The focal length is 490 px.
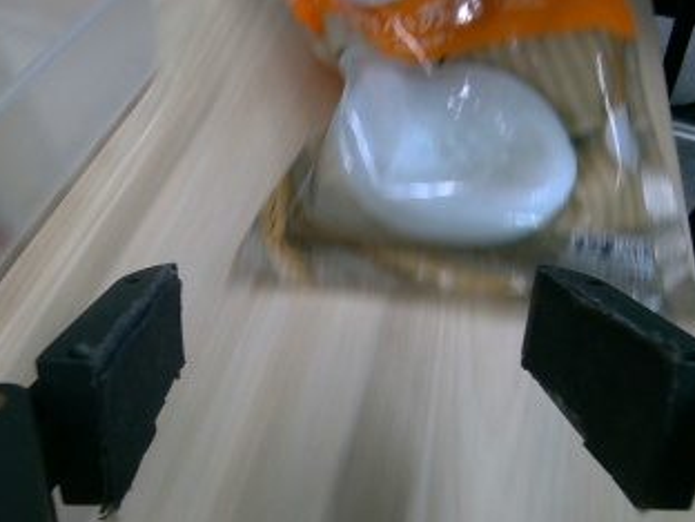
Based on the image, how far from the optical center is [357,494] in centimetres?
12.8

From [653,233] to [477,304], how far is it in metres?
0.07

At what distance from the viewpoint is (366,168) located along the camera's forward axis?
0.15 m

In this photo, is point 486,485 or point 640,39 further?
point 640,39

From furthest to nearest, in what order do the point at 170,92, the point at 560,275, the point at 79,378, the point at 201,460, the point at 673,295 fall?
the point at 170,92 > the point at 673,295 > the point at 201,460 > the point at 560,275 > the point at 79,378

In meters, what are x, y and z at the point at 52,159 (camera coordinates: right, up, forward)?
(-0.097, 0.033, 0.152)

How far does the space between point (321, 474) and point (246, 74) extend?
0.17m

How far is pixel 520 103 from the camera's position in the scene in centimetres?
17.6

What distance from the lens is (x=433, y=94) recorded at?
6.87 inches

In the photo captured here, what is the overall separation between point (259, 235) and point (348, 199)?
0.118 feet

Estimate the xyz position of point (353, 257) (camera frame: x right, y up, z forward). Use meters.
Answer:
(0.002, 0.001, 0.168)

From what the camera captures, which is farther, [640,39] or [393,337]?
[640,39]

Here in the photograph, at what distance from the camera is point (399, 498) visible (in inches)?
5.10

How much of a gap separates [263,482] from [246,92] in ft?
0.51

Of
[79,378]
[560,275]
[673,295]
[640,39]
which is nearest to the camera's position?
[79,378]

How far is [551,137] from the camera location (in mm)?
169

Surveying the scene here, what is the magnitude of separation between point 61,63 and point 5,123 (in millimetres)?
26

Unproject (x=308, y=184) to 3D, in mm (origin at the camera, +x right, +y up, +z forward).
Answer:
(-13, 26, 161)

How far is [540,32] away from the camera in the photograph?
0.19 m

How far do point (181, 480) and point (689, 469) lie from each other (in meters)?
0.11

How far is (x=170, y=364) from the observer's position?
0.08 metres

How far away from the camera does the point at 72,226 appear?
0.16m
